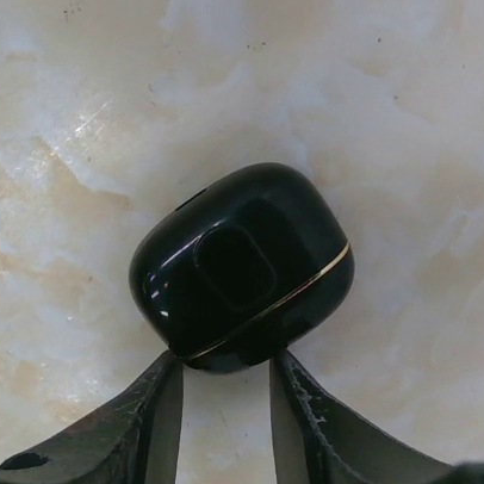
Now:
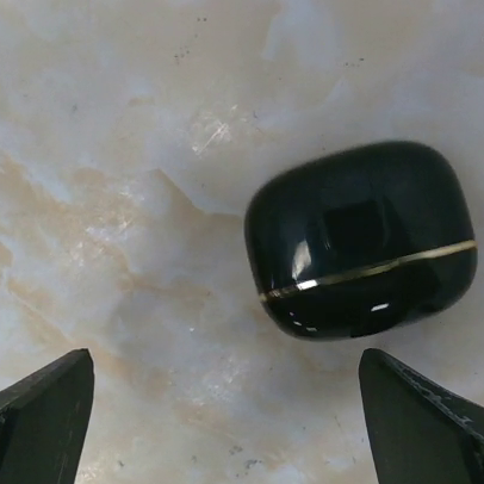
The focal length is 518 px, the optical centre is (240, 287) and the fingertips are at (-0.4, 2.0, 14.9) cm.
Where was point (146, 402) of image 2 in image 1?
[12, 399]
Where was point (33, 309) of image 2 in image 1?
out of view
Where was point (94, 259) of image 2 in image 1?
out of view
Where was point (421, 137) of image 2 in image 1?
[315, 130]
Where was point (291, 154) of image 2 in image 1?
[187, 134]
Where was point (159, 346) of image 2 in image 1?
[30, 336]
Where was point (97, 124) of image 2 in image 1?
out of view
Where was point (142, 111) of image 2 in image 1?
[22, 68]
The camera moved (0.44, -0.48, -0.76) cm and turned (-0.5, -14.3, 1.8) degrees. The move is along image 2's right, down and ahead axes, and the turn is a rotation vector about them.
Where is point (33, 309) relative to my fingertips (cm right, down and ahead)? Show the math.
Same point in image 1: out of view, so can't triangulate
Depth by eye ≈ 16.1 cm
Right of the camera = (x − centre x) × depth ÷ focal length = (33 − 240) × 16.1 ÷ 518 = -6.4 cm
Down from the camera = (y − centre y) × depth ÷ focal length = (309 − 287) × 16.1 ÷ 518 = 0.7 cm
Offset = (right, down, depth) − fingertips = (-6.4, 0.7, 16.1) − (-0.4, 2.0, 14.9) = (-6.0, -1.3, 1.2) cm
Between the fingers? no
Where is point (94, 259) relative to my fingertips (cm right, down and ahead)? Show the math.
Same point in image 1: out of view, so can't triangulate
Depth by eye ≈ 15.3 cm
Right of the camera = (x − centre x) × depth ÷ focal length = (94 − 240) × 15.3 ÷ 518 = -4.3 cm
Down from the camera = (y − centre y) × depth ÷ focal length = (259 − 287) × 15.3 ÷ 518 = -0.8 cm
Offset = (right, down, depth) − fingertips = (-4.3, -0.8, 15.3) − (-0.4, 2.0, 14.9) = (-3.9, -2.8, 0.4) cm
Between the fingers? no
